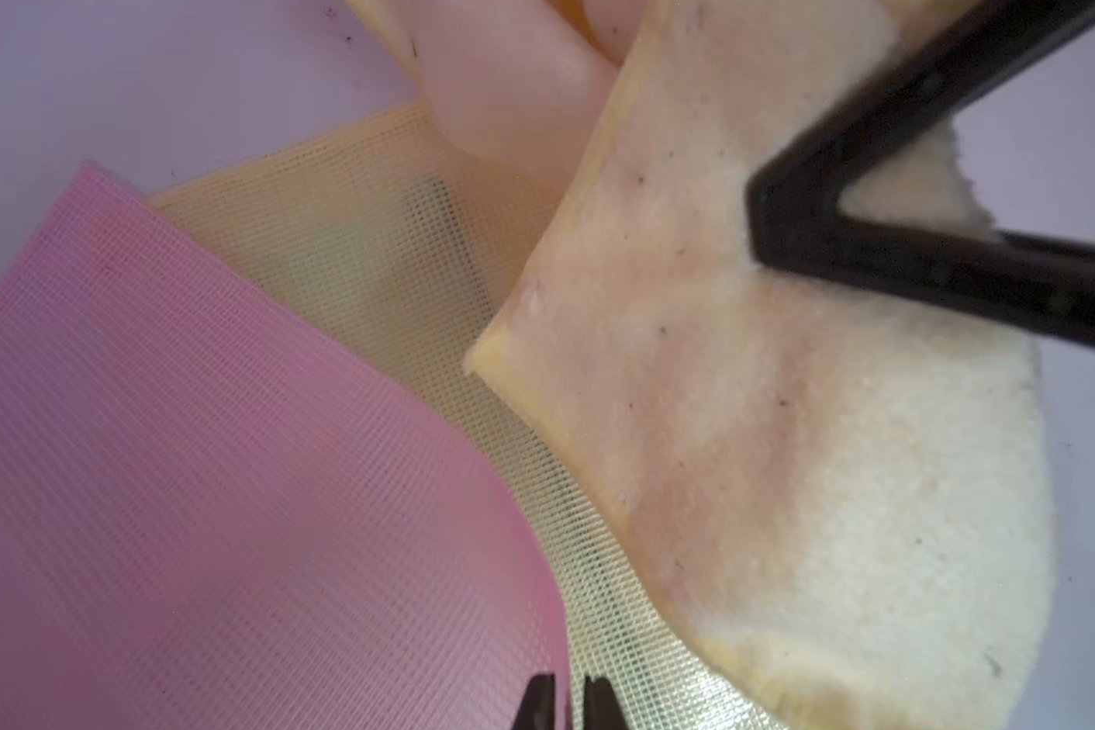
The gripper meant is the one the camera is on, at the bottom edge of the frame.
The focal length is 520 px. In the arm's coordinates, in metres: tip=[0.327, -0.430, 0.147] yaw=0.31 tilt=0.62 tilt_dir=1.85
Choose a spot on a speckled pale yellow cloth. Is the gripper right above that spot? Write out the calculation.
Speckled pale yellow cloth: pixel (784, 479)
Spot straight below the gripper: (556, 589)
Error right in the picture ≈ 0.045 m
Error up in the picture ≈ 0.039 m
Picture right, in the arm's axes = (cos(yaw), sin(yaw)) = (cos(0.31), sin(0.31)) = (0.952, 0.305)
Picture up, in the arm's axes = (-sin(yaw), cos(yaw)) = (-0.305, 0.952)
Move = error right * picture right + error up * picture up = 0.045 * (0.952, 0.305) + 0.039 * (-0.305, 0.952) = (0.031, 0.051) m
Goal = tip + move = (0.327, -0.430) + (0.031, 0.051) = (0.358, -0.379) m
Length of the move = sqrt(0.031^2 + 0.051^2) = 0.060 m
Lined up (within 0.02 m)? 0.060 >= 0.02, so no
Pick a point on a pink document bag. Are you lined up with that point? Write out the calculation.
Pink document bag: pixel (181, 520)
Spot straight below the gripper: (556, 589)
Error right in the picture ≈ -0.159 m
Error up in the picture ≈ 0.028 m
Picture right, in the arm's axes = (cos(yaw), sin(yaw)) = (cos(0.31), sin(0.31)) = (0.952, 0.305)
Picture up, in the arm's axes = (-sin(yaw), cos(yaw)) = (-0.305, 0.952)
Move = error right * picture right + error up * picture up = -0.159 * (0.952, 0.305) + 0.028 * (-0.305, 0.952) = (-0.160, -0.022) m
Goal = tip + move = (0.327, -0.430) + (-0.160, -0.022) = (0.167, -0.452) m
Length of the move = sqrt((-0.160)^2 + (-0.022)^2) = 0.162 m
Lined up (within 0.02 m)? 0.162 >= 0.02, so no
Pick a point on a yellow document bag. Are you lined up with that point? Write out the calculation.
Yellow document bag: pixel (381, 236)
Spot straight below the gripper: (556, 589)
Error right in the picture ≈ -0.078 m
Error up in the picture ≈ 0.144 m
Picture right, in the arm's axes = (cos(yaw), sin(yaw)) = (cos(0.31), sin(0.31)) = (0.952, 0.305)
Picture up, in the arm's axes = (-sin(yaw), cos(yaw)) = (-0.305, 0.952)
Move = error right * picture right + error up * picture up = -0.078 * (0.952, 0.305) + 0.144 * (-0.305, 0.952) = (-0.118, 0.113) m
Goal = tip + move = (0.327, -0.430) + (-0.118, 0.113) = (0.209, -0.317) m
Length of the move = sqrt((-0.118)^2 + 0.113^2) = 0.163 m
Lined up (within 0.02 m)? 0.163 >= 0.02, so no
